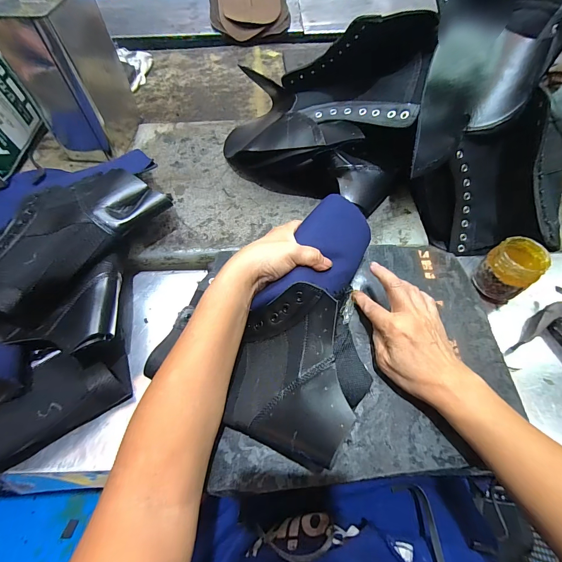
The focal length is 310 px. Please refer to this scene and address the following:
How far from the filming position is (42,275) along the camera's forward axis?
0.331 metres

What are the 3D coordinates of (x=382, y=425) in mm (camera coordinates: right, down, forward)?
(101, 143, 316)

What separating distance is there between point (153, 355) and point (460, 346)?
0.334m

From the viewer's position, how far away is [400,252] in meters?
0.408

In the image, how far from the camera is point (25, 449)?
313mm

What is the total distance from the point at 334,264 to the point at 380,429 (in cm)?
17.1

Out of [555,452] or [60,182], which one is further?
[60,182]

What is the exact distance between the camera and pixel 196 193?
0.482 metres

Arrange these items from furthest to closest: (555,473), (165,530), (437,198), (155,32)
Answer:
(155,32), (437,198), (555,473), (165,530)

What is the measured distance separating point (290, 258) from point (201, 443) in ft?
0.584

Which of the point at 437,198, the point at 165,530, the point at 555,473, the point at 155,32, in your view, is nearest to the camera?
the point at 165,530

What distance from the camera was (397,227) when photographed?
44.2 cm

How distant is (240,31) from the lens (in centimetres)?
80.8

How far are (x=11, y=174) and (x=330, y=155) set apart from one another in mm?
559

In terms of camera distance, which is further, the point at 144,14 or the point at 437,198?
the point at 144,14

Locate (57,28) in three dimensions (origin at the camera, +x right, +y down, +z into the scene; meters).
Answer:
(-0.303, -0.343, 0.411)

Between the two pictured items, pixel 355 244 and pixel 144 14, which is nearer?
pixel 355 244

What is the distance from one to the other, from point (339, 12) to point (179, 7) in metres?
0.467

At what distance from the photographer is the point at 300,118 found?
16.75 inches

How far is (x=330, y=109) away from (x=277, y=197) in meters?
0.141

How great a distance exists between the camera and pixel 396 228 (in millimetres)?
440

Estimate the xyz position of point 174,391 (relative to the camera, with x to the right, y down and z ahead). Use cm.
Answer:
(-8.5, 8.9, 25.2)

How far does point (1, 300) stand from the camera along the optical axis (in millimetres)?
318
